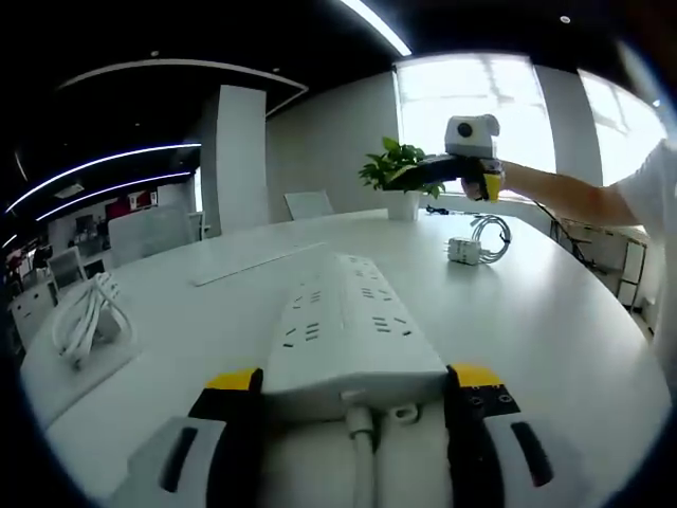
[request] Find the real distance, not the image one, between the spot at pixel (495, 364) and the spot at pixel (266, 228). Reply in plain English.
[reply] Measured in 3D, the distance from the spot at pixel (495, 364) to the spot at pixel (266, 228) is 0.95 m.
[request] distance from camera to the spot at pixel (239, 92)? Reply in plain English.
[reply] The estimated depth of the spot at pixel (239, 92) from the camera is 2.20 m.
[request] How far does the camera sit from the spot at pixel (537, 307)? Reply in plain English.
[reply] From the viewpoint of this photo, the spot at pixel (537, 307) is 0.18 m away.
